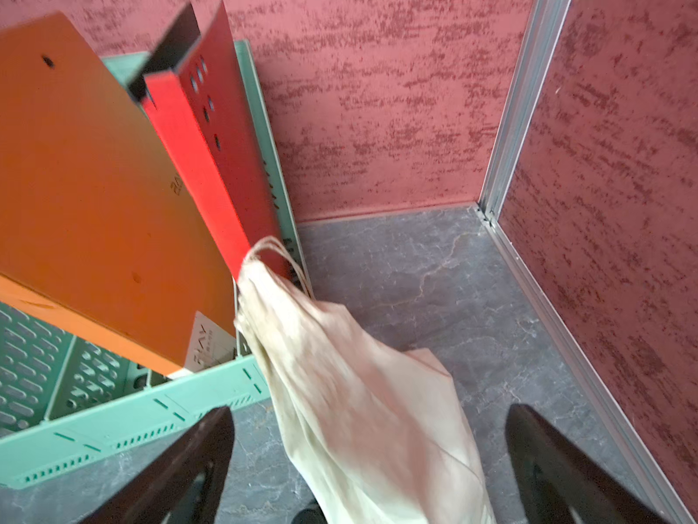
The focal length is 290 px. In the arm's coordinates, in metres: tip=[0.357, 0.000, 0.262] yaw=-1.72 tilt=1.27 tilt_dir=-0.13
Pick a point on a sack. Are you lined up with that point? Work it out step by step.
Sack: pixel (371, 421)
Going straight down, the gripper lands at: (378, 496)
Offset right in the picture ≈ -0.003 m
Offset up in the picture ≈ 0.035 m
Picture right, in the arm's axes = (cos(yaw), sin(yaw)) = (cos(-1.72), sin(-1.72)) = (-0.149, -0.989)
Picture up, in the arm's axes = (-sin(yaw), cos(yaw)) = (0.989, -0.149)
Move = offset right · picture right + offset up · picture up = -0.003 · (-0.149, -0.989) + 0.035 · (0.989, -0.149) = (0.035, -0.002) m
Goal = tip + move = (0.357, 0.000) + (0.035, -0.002) = (0.392, -0.002) m
Length of the move = √(0.035² + (-0.002)²) = 0.035 m
Lined up (within 0.02 m)? 0.035 ≥ 0.02, so no
